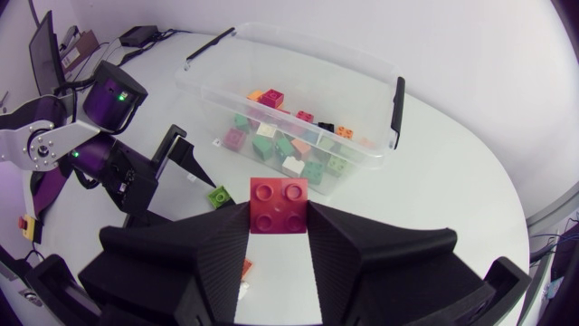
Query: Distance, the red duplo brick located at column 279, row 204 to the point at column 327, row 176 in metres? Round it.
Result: about 0.17 meters
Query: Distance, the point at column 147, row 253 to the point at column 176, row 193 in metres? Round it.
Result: about 0.34 meters
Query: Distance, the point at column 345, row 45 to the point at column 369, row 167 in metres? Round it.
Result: about 0.20 meters
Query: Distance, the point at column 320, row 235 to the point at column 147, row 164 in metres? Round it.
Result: about 0.22 meters
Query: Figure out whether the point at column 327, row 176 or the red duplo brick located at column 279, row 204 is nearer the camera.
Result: the red duplo brick located at column 279, row 204
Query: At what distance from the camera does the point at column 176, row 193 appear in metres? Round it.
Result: about 0.33 meters
